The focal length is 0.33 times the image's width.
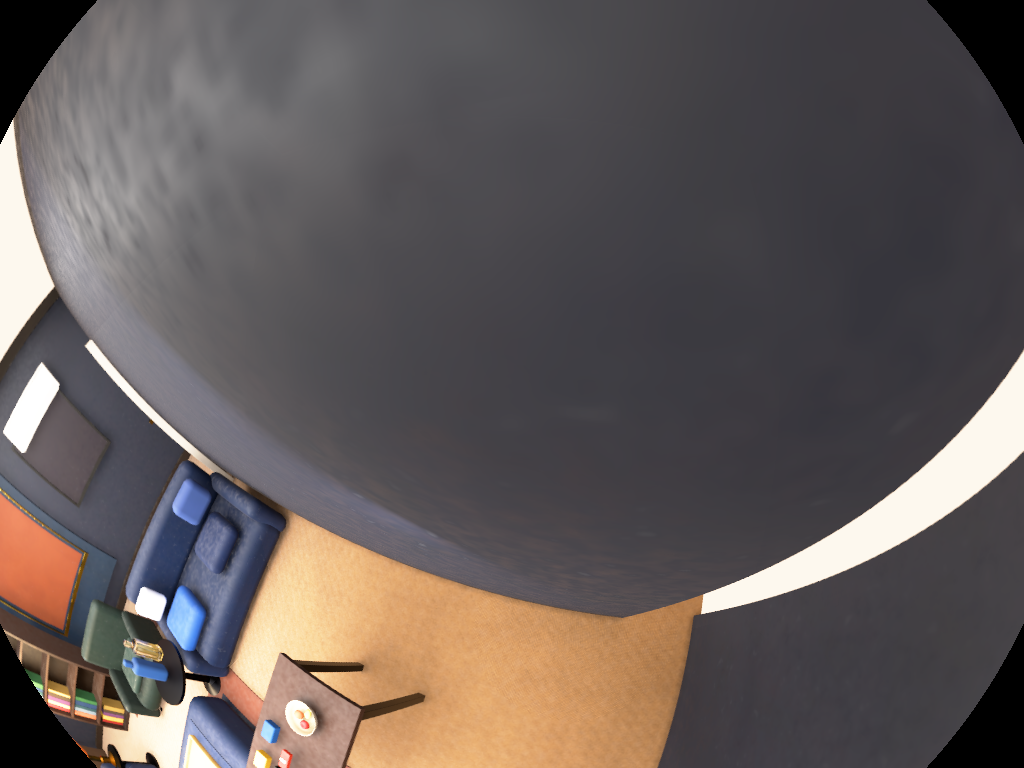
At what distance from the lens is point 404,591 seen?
1947 mm

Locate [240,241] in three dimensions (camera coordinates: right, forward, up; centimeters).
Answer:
(-15.2, 13.6, 8.0)

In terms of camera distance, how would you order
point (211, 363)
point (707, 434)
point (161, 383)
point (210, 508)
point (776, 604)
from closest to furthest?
point (707, 434) → point (211, 363) → point (161, 383) → point (776, 604) → point (210, 508)

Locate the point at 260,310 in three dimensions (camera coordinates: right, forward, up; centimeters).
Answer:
(-16.9, 18.2, 4.9)

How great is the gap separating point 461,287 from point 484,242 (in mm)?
24

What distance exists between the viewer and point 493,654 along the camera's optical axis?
1.61 m

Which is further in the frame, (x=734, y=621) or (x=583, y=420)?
(x=734, y=621)

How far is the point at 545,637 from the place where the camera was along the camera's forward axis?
1641 millimetres

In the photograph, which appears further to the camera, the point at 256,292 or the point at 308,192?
the point at 256,292

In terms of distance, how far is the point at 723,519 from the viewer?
0.772ft

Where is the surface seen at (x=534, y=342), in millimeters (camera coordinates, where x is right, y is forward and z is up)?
(10, 144, 18)

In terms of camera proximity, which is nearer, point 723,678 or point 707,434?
point 707,434

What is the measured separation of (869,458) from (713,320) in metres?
0.17

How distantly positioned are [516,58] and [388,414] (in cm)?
22.6

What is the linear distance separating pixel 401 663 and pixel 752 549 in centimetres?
230.6

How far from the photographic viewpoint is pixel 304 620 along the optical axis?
1805 mm

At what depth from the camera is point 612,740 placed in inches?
43.56

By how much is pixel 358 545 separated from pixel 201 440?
140.1 centimetres

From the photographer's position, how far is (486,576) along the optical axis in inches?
39.47

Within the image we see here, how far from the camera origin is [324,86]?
0.07 m

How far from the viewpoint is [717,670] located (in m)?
0.95

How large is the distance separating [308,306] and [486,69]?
153mm

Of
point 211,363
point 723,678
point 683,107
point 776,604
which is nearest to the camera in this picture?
point 683,107
